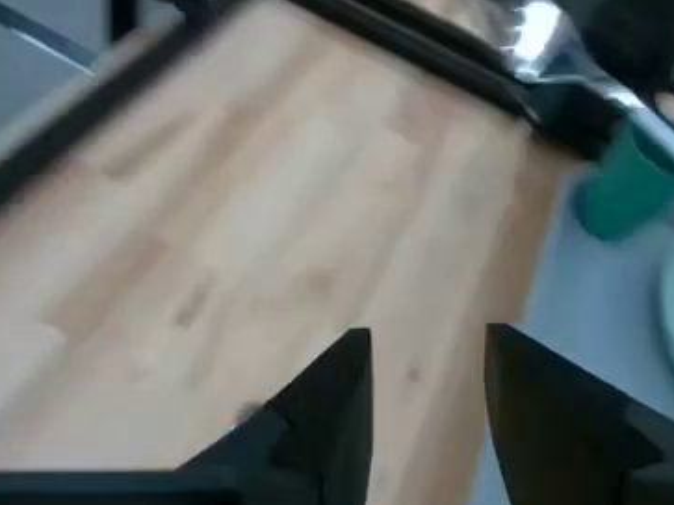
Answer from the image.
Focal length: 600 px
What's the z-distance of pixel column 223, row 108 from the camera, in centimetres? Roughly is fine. 52 centimetres.
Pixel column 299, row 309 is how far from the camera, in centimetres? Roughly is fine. 43 centimetres.
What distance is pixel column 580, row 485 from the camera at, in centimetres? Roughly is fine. 7 centimetres.
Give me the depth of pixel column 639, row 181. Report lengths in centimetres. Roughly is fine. 47 centimetres.
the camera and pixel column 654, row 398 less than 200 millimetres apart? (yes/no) No.
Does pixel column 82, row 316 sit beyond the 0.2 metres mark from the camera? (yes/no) Yes.
